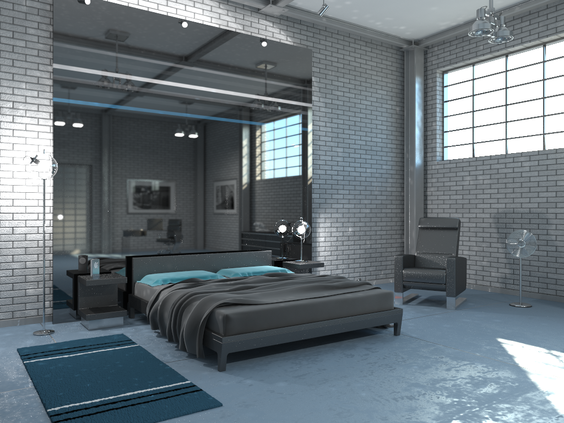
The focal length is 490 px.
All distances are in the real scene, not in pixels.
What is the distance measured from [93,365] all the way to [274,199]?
3491mm

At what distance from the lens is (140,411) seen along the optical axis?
9.32 ft

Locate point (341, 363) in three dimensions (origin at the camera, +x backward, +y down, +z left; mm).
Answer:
(-3778, 1178, -458)

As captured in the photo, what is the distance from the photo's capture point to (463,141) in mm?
7803

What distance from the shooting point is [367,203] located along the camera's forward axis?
25.6ft

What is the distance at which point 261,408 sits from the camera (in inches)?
115

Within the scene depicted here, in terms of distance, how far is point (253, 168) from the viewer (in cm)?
645

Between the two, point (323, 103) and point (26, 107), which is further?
point (323, 103)

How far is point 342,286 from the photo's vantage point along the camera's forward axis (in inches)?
184

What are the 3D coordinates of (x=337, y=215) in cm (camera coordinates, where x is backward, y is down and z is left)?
(-746, 5, -84)

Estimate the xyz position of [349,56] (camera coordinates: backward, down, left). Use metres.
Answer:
(-7.60, -2.41, -1.05)

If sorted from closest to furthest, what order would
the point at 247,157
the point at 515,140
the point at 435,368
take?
the point at 435,368 < the point at 247,157 < the point at 515,140

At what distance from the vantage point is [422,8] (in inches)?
267

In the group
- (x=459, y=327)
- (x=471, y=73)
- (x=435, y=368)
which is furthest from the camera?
(x=471, y=73)

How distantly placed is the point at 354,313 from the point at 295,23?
14.8 ft

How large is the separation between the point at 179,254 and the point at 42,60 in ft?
8.47

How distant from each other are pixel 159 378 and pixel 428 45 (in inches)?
266

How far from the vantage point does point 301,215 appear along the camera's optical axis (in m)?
6.89

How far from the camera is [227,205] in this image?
20.4 feet

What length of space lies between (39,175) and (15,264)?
1.06m

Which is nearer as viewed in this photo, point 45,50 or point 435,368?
point 435,368

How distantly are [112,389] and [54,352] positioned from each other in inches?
44.0

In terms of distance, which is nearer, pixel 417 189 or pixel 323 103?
pixel 323 103
